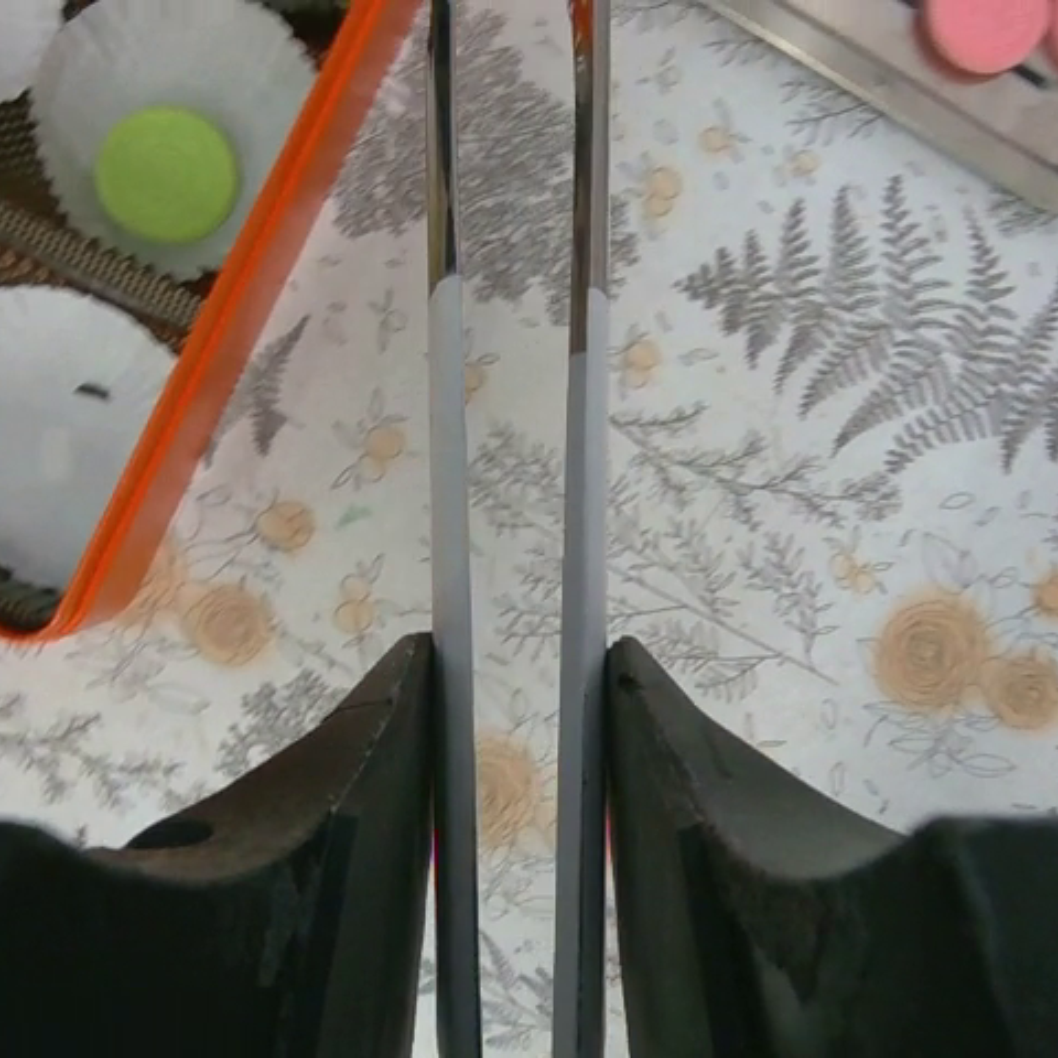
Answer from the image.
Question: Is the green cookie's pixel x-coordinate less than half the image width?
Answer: yes

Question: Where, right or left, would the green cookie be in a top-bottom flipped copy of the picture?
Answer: left

